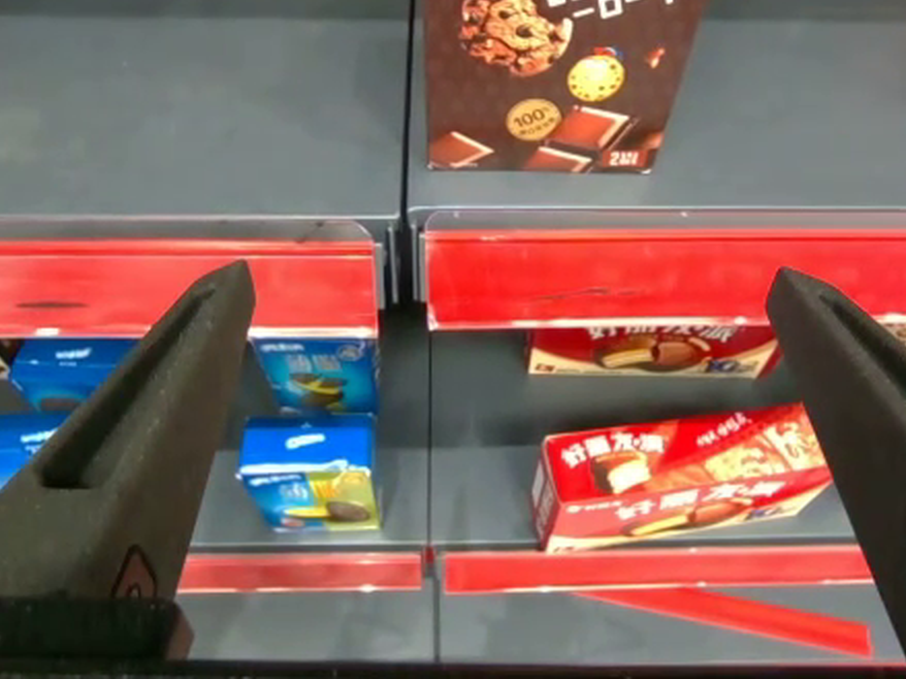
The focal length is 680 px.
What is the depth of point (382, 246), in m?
0.261
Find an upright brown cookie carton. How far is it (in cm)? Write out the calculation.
Location: (552, 52)
Edge pixels: (426, 54), (690, 54)
Size in the image = 690 - 426 = 264 px
True size ≈ 9.1 cm
Distance from the camera = focal length * true size / size in the image = 680 * 9.1 / 264 = 23.4 cm
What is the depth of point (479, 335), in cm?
68.7
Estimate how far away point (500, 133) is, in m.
0.260
